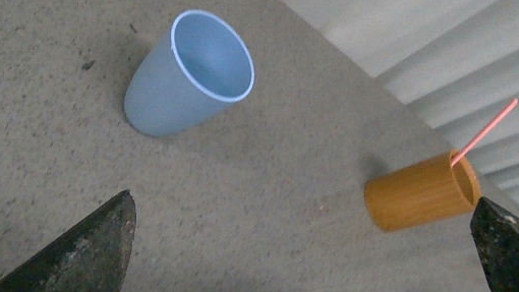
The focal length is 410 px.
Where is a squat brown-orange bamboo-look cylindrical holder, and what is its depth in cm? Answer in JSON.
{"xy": [430, 190], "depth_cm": 50.0}
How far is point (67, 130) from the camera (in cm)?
31.1
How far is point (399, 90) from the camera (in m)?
0.785
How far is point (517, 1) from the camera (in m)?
0.609
